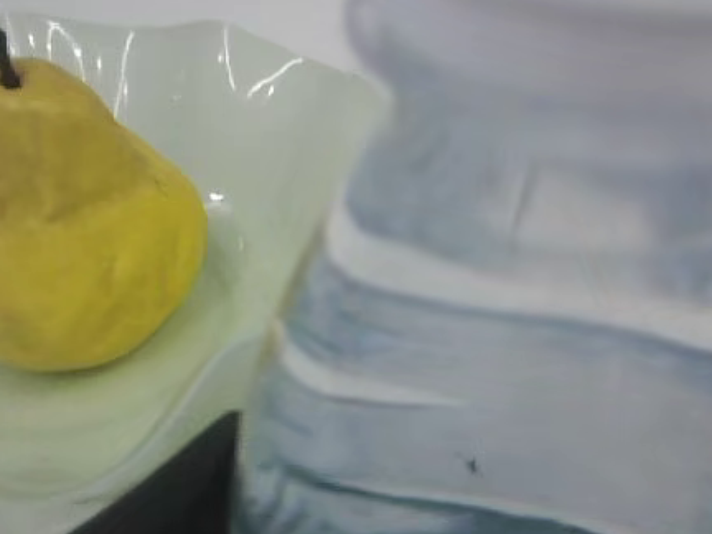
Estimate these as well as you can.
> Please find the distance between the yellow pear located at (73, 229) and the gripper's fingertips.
15.0 cm
